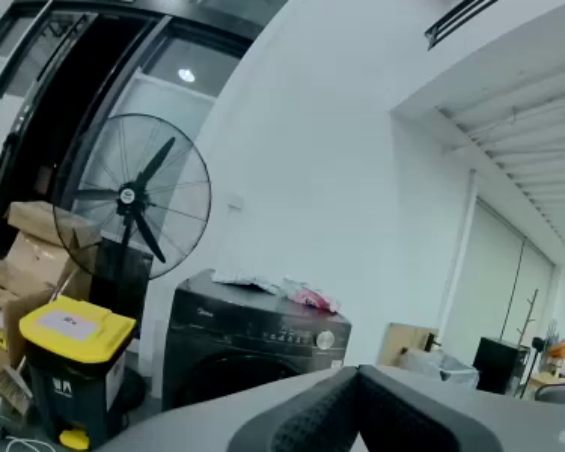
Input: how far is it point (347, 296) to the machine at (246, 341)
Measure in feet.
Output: Roughly 3.3 feet.
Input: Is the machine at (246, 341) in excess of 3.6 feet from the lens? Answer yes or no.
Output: No.
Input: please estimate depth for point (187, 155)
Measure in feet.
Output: Roughly 3.8 feet.
